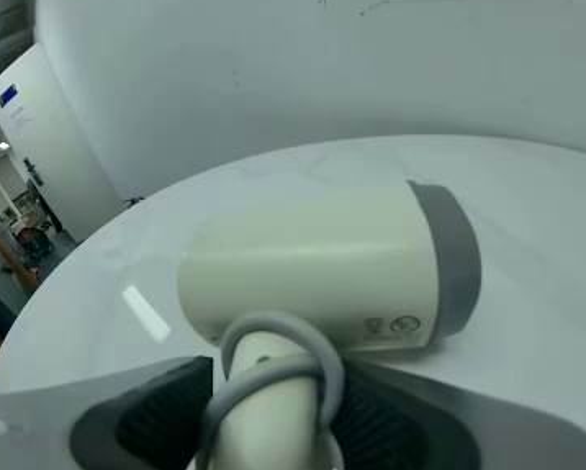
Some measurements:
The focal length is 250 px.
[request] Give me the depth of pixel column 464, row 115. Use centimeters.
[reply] 29.6
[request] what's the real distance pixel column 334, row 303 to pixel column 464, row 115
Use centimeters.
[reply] 36.5
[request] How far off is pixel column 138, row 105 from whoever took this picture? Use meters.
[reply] 0.837
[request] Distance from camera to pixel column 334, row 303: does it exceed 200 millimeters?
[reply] No
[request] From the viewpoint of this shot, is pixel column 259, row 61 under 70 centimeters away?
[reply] Yes
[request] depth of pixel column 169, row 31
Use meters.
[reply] 0.500
